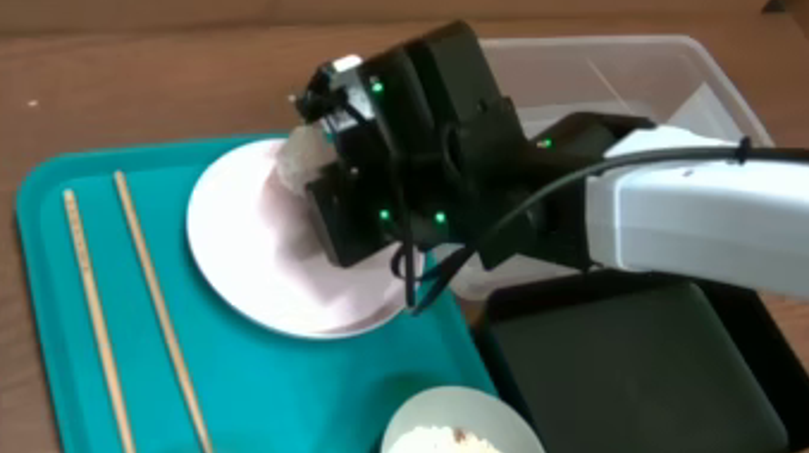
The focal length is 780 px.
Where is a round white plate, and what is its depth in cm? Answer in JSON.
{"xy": [258, 253], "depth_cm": 59.3}
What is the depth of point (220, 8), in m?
0.700
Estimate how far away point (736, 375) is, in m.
0.668
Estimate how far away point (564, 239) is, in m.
0.397
